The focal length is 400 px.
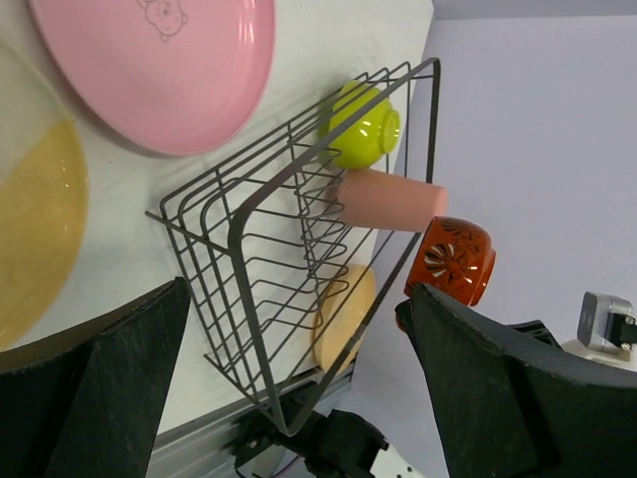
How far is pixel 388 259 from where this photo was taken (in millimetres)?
823

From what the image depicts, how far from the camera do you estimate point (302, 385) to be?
2.091 ft

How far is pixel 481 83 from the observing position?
0.772 meters

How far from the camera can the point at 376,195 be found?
20.46 inches

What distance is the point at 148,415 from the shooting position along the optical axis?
0.114 m

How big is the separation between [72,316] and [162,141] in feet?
0.454

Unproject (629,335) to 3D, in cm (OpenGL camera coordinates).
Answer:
(22.4, -6.9, -28.4)

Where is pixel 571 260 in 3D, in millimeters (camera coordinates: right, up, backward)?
(435, -36, -679)

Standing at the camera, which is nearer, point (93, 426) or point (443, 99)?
point (93, 426)

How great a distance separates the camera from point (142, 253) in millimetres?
311

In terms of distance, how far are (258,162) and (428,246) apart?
192 mm

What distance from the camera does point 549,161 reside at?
2.321ft

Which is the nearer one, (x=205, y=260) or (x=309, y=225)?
(x=205, y=260)

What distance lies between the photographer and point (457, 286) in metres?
0.307

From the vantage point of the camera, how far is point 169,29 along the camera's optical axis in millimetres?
283

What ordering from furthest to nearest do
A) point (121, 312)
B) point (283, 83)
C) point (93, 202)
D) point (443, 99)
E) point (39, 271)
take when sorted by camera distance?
point (443, 99) → point (283, 83) → point (93, 202) → point (39, 271) → point (121, 312)

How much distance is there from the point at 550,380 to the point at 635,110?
80.6 cm

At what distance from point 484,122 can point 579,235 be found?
0.268m

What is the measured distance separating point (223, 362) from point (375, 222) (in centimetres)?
26.5

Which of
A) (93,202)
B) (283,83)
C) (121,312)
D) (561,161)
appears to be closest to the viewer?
(121,312)

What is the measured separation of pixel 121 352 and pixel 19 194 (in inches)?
7.14

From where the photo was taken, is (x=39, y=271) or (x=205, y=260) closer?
(x=39, y=271)

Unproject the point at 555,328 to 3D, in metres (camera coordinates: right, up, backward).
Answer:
(0.409, -0.154, -0.681)
